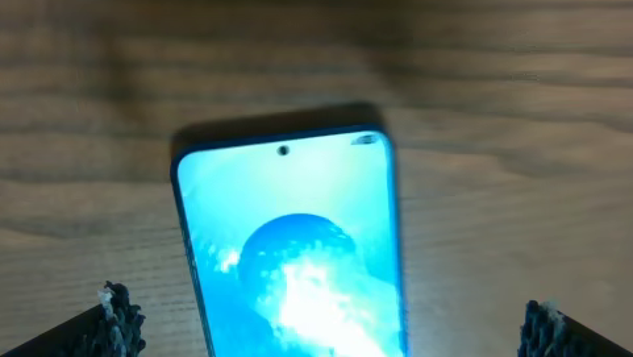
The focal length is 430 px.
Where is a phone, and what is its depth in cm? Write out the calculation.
Location: (286, 195)
Edge pixels: (195, 286), (399, 269)
Apparent span = sqrt((399 - 195)^2 + (286 - 269)^2) = 205 px
Actual span ≈ 7.3 cm
Depth = focal length * actual span / apparent span = 430 * 7.3 / 205 = 15.3 cm
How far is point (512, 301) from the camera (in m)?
0.178
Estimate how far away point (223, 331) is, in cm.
15.4
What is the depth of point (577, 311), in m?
0.184
